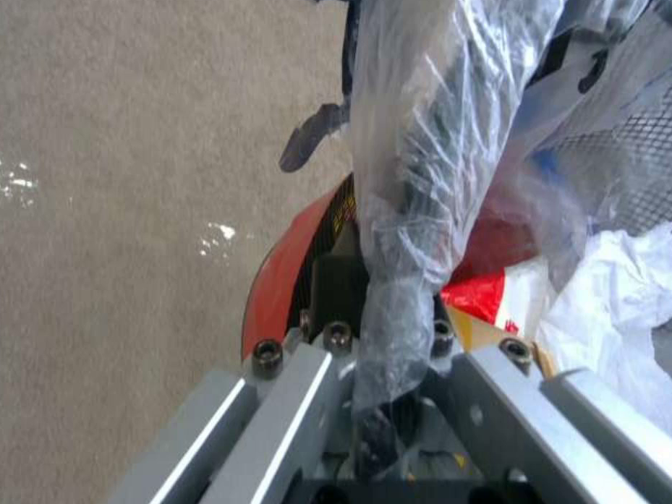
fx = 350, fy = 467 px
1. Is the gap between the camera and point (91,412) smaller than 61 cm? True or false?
true
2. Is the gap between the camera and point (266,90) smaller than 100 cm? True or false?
true
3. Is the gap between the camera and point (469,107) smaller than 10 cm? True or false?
true
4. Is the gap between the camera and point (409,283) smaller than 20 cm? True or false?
true
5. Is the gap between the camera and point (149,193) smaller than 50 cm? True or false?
true
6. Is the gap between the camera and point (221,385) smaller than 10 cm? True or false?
true
